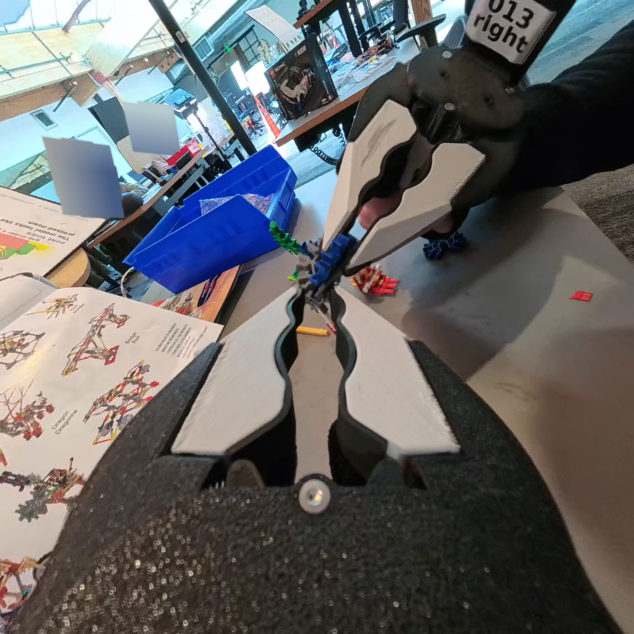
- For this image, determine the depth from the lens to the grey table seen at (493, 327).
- 197 millimetres, roughly.
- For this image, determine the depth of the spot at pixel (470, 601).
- 39 millimetres, roughly.
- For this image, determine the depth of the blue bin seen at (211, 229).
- 440 millimetres, roughly.
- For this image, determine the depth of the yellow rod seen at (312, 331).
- 283 millimetres, roughly.
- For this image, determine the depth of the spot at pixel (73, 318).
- 200 millimetres, roughly.
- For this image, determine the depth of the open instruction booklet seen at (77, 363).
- 182 millimetres, roughly.
